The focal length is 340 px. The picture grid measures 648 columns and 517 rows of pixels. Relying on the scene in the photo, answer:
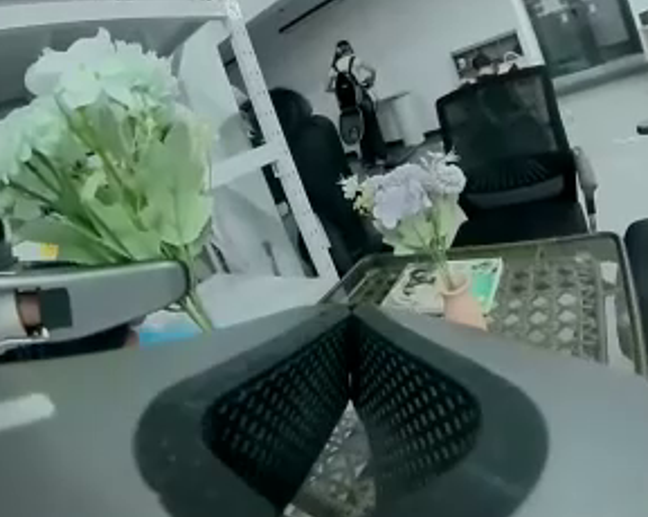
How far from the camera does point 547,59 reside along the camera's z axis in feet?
11.15

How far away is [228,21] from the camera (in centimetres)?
76.9

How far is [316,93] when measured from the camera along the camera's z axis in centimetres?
437.1

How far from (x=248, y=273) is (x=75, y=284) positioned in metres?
1.23

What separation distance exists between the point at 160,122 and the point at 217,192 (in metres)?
1.21

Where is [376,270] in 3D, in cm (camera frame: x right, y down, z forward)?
(13.2, 3.4, 87.3)

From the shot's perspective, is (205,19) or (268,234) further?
(268,234)

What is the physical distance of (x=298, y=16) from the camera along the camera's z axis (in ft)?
12.99

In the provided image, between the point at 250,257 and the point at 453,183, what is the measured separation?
1.08 m

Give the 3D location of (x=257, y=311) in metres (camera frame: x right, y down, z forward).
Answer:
(-0.185, 0.151, 0.995)

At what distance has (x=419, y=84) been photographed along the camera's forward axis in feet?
11.94

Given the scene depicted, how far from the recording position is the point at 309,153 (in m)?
1.18

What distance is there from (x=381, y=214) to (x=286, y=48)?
4871 millimetres

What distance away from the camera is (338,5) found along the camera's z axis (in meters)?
3.61

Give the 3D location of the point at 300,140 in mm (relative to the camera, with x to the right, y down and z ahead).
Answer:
(-90, -416, 1167)

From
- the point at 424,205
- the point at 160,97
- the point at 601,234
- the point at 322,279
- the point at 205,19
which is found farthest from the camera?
the point at 322,279

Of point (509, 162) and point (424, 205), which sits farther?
point (509, 162)

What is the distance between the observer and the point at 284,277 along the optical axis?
1.16 m

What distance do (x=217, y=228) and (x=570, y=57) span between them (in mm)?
4786

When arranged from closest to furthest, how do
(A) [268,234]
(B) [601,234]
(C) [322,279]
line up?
(B) [601,234] → (C) [322,279] → (A) [268,234]

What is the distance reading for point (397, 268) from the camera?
835 millimetres

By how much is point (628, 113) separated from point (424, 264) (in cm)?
348.9

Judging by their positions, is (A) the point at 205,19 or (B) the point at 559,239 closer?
(B) the point at 559,239
